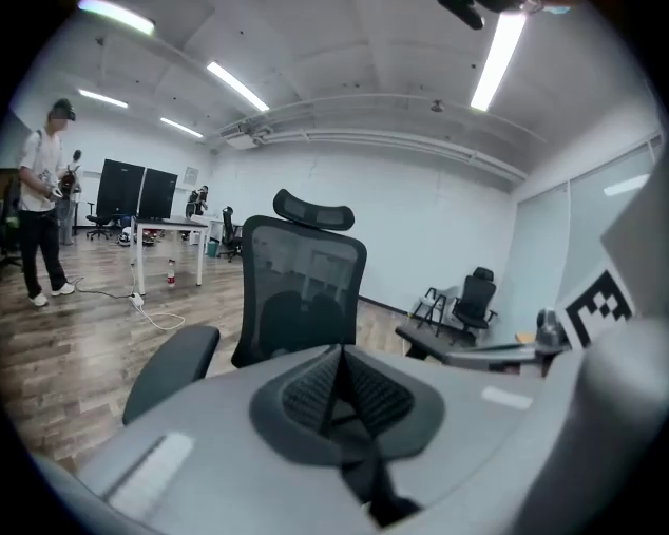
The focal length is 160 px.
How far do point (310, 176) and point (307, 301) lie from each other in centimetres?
328.6

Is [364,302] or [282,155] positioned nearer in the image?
[364,302]

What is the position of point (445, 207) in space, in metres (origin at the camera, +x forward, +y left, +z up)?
(2.310, -1.918, 1.040)

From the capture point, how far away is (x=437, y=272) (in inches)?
95.40

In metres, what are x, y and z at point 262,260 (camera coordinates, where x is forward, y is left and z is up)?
(0.552, 0.264, 0.027)

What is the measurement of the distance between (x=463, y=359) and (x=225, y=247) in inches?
162.99

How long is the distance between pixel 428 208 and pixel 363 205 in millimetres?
1167

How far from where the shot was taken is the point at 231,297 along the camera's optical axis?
173.9 centimetres

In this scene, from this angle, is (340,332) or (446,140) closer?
(340,332)

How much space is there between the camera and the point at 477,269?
2.117 m

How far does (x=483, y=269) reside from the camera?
2.057 m

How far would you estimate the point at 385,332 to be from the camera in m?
1.896

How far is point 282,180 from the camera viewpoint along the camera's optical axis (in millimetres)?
3341

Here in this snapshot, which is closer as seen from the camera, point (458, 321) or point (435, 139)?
point (435, 139)

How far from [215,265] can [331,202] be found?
8.236ft

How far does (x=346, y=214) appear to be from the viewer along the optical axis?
721 mm

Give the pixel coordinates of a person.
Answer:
(43, 197)

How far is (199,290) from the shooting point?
5.277 ft
